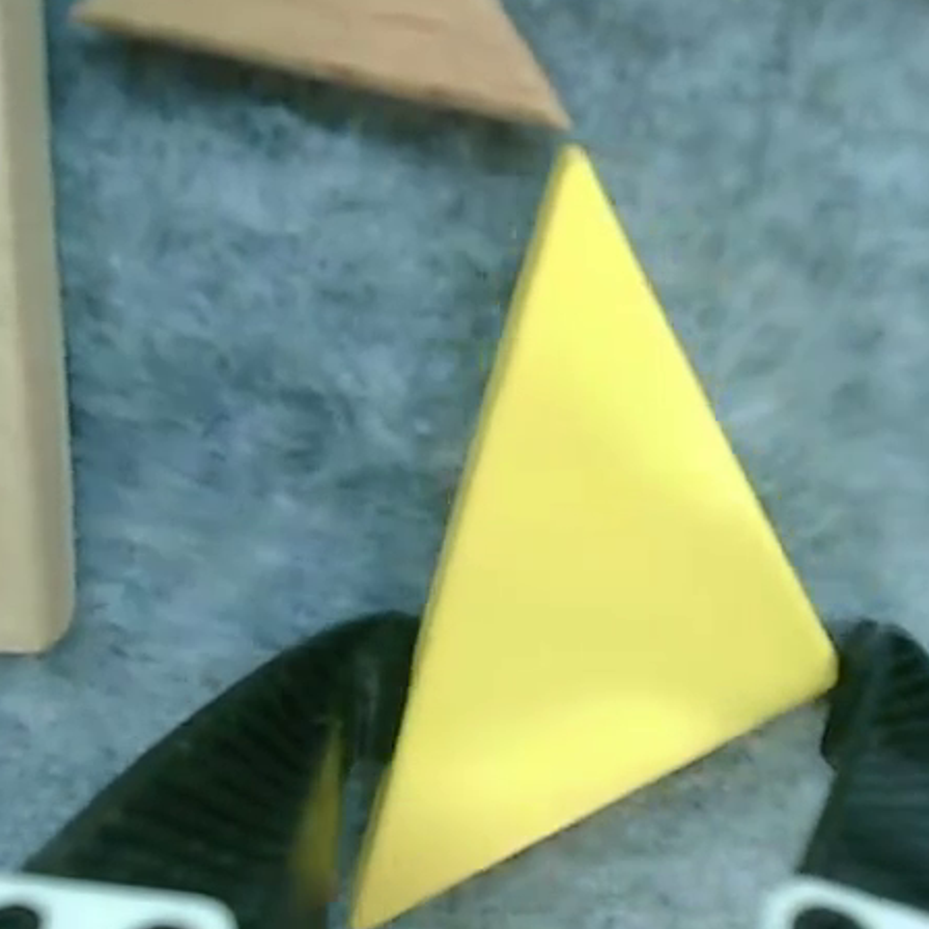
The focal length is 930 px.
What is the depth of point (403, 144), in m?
0.097
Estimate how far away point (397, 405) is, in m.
0.106
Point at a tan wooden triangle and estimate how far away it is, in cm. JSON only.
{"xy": [397, 17], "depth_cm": 8.6}
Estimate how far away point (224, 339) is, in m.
0.104
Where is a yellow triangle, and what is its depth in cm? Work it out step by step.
Position in the image: (623, 623)
Endpoints: (449, 534), (826, 636)
Size in the image = √((826 - 449)² + (636 - 534)²) = 391 px
True size ≈ 4.5 cm
Depth = focal length × true size / size in the image = 930 × 4.5 / 391 = 10.7 cm
